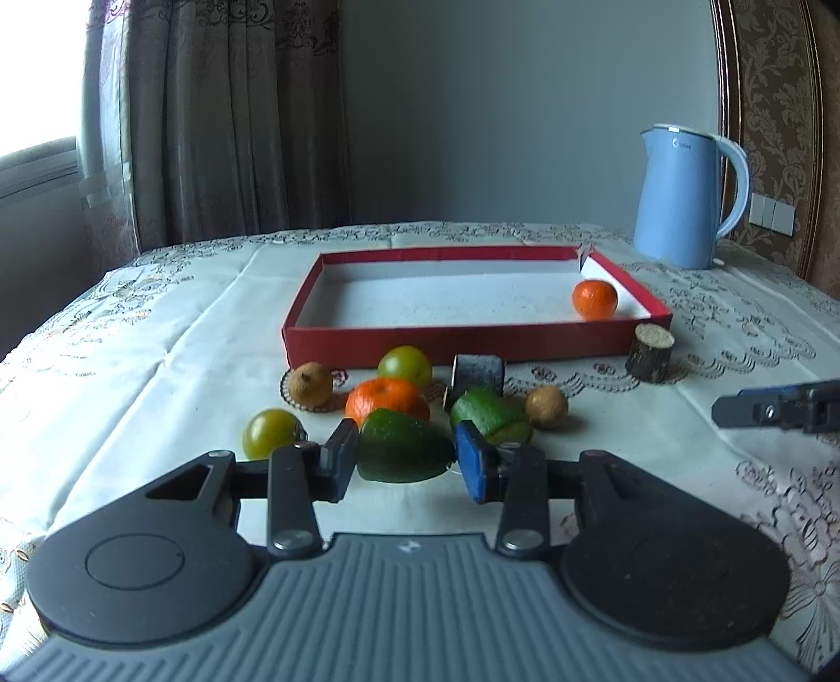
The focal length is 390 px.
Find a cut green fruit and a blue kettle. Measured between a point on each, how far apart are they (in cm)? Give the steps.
Cut green fruit: at (497, 420), depth ≈ 19.0 cm
Blue kettle: at (681, 228), depth ≈ 49.9 cm
Gap in the image plane ≈ 44.1 cm
Depth gap = 49.9 - 19.0 = 30.9 cm
Distance = sqrt(gap in the image plane^2 + depth gap^2) = sqrt(44.1^2 + 30.9^2) = 53.8 cm
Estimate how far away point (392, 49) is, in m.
1.08
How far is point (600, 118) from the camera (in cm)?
96.8
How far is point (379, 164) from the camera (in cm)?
128.3
